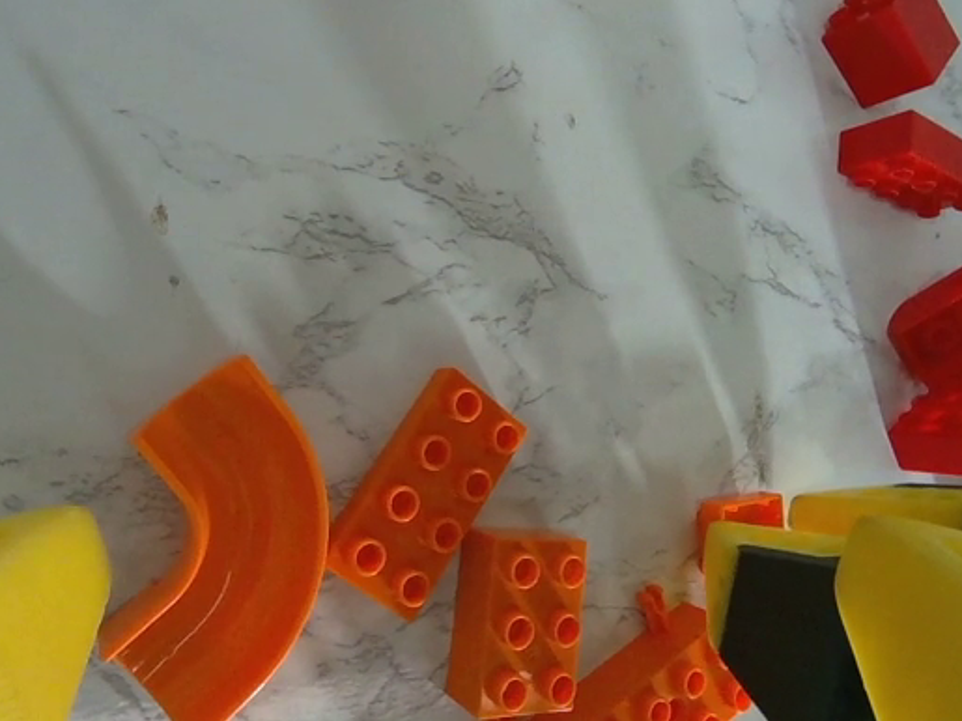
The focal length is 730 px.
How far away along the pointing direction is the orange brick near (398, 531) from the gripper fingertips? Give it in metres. 0.074 m
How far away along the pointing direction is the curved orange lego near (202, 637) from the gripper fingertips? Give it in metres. 0.042 m
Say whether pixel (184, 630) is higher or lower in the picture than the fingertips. Lower
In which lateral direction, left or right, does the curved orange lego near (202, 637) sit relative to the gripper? Left
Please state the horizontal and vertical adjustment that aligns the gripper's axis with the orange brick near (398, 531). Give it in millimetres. Left 20 mm, down 72 mm
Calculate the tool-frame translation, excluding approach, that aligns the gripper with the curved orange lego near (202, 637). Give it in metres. Left 0.063 m, down 0.075 m
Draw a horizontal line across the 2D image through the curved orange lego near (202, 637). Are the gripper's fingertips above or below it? Above
